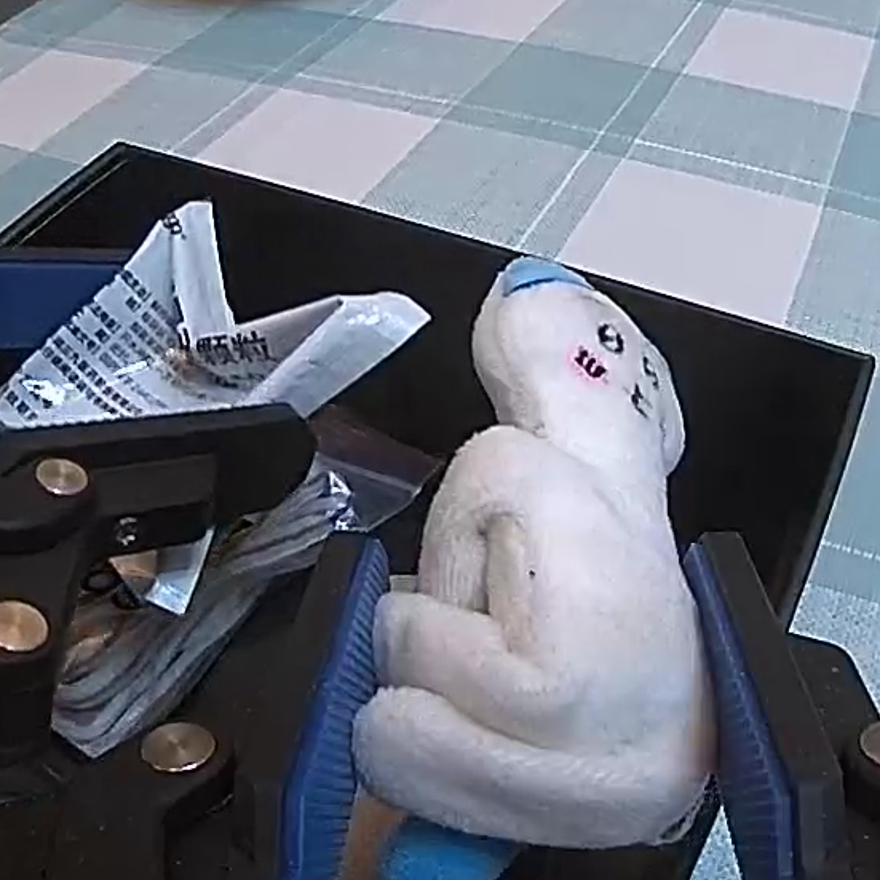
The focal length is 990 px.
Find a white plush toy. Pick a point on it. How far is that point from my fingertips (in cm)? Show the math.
Where the fingertips would meet: at (544, 592), depth ≈ 12.9 cm
White plush toy: at (569, 575), depth ≈ 10.2 cm
Forward = object depth − fingertip depth = 10.2 − 12.9 = -2.7 cm
Right of the fingertips ≈ 0.2 cm
Down from the fingertips ≈ -0.9 cm
Straight-line distance = √(forward² + right² + down²) = √((-2.7)² + 0.2² + (-0.9)²) = 2.9 cm
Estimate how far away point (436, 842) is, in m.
0.10
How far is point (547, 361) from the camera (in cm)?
13.5
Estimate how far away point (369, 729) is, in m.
0.10
